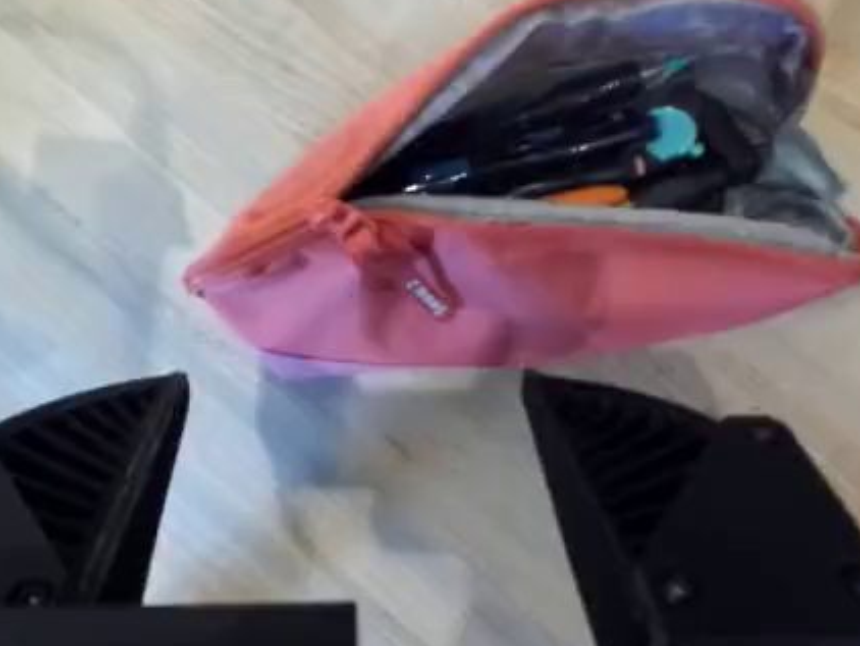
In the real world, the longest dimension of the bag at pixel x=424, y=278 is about 200 mm.
